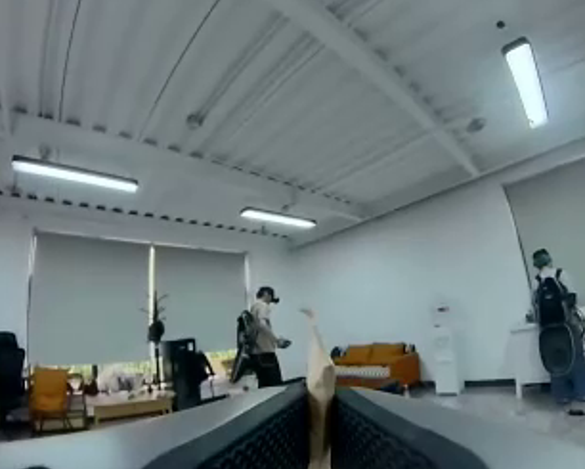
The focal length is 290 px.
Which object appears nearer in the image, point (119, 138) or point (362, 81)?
point (362, 81)

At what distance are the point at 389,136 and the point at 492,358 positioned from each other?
2.992m

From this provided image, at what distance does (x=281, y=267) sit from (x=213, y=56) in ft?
13.903

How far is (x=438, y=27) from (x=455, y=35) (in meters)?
0.163

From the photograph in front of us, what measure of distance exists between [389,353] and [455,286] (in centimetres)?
135.3

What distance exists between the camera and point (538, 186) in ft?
9.532

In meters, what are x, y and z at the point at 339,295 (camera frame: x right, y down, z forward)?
(0.815, 1.077, 4.940)

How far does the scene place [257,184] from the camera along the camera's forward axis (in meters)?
3.378

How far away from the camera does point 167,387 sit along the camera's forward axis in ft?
11.753

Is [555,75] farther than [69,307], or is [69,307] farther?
[69,307]

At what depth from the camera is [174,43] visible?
1.661 meters

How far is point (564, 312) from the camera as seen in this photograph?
1.801 metres

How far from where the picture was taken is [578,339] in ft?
5.731

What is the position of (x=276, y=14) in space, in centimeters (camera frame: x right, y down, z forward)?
(-12.3, -134.2, 154.1)

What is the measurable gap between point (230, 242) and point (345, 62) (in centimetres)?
379.3

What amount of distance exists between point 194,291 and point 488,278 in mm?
4403

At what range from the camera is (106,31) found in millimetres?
1472

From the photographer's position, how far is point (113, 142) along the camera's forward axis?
2.432 metres

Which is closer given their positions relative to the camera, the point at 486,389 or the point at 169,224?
the point at 486,389

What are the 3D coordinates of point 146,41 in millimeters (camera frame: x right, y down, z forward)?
(-965, -1248, 1608)

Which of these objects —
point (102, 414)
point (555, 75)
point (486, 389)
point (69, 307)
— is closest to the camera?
point (555, 75)

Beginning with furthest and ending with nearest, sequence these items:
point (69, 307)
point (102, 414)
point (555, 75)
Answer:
point (69, 307)
point (102, 414)
point (555, 75)

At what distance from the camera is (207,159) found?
9.885 feet
